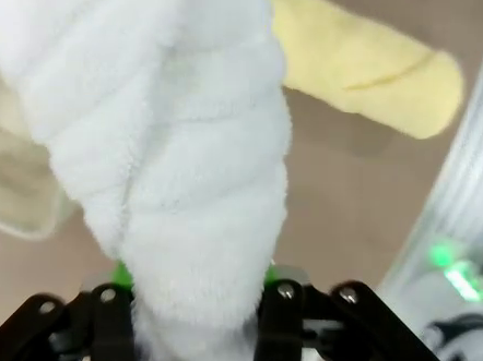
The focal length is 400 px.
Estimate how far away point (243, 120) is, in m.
0.092
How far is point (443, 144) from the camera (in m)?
0.344
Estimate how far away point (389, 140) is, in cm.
35.3
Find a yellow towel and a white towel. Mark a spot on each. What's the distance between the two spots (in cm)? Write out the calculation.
Yellow towel: pixel (349, 61), depth ≈ 27.4 cm
White towel: pixel (124, 14), depth ≈ 7.8 cm
Difference across the image ≈ 13.6 cm
Depth difference = 27.4 − 7.8 = 19.6 cm
Distance = √(difference across the image² + depth difference²) = √(13.6² + 19.6²) = 23.9 cm
